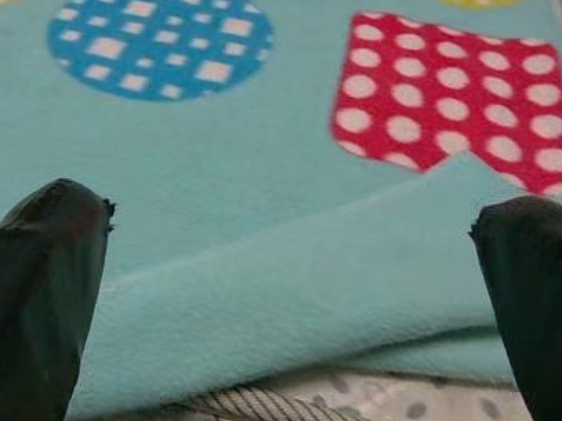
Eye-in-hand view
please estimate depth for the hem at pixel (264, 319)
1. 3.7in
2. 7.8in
2
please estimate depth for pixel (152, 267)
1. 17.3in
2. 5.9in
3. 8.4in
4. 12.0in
3
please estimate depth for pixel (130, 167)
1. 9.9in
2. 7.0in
1
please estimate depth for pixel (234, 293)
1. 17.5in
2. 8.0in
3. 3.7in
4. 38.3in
2
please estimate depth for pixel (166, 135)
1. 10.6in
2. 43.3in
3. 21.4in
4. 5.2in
1
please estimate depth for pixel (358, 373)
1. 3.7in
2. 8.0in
2
